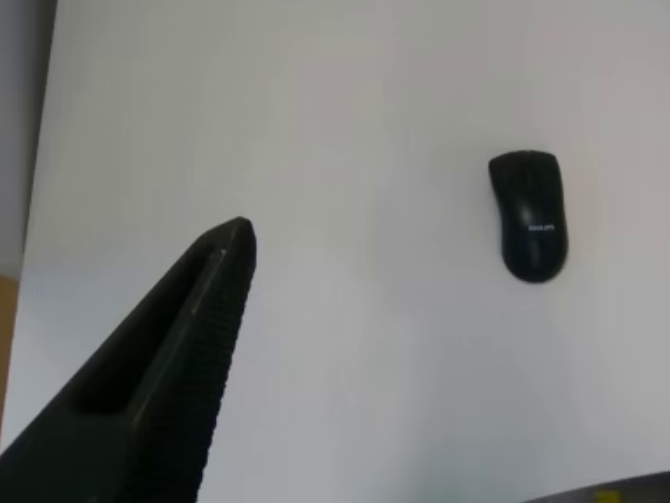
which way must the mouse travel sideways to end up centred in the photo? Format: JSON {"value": "left"}
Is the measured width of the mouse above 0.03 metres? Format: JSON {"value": true}
